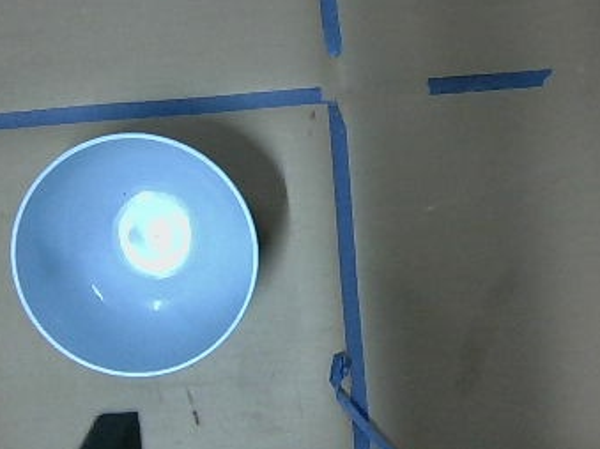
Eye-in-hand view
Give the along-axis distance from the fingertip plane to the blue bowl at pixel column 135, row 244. ~33.7 cm
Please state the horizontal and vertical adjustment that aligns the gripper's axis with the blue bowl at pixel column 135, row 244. left by 13.4 cm; down by 5.2 cm
